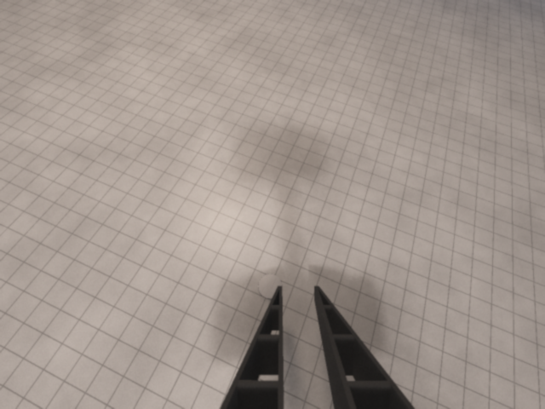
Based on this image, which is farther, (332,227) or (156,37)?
(156,37)

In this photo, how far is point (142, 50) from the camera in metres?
0.336

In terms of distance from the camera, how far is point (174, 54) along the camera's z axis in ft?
1.101

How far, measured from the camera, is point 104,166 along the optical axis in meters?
0.254

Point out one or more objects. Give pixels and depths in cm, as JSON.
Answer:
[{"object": "coin", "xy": [268, 285], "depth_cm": 20.9}]

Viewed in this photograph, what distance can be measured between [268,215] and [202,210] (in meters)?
0.058

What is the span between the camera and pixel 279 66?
1.102 ft

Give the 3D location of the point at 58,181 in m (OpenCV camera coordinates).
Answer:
(-0.190, -0.020, 0.244)

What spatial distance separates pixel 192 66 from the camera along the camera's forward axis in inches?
12.91

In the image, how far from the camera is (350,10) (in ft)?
1.332

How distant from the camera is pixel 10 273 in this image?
0.673 feet

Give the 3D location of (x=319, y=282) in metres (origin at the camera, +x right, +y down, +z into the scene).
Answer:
(0.037, 0.061, 0.215)

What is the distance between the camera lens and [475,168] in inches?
10.93

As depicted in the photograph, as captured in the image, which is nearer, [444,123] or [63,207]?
[63,207]

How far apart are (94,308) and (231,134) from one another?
0.189m

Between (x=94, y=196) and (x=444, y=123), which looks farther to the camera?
(x=444, y=123)

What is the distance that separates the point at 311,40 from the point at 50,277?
383mm

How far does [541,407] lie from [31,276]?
36.9 cm
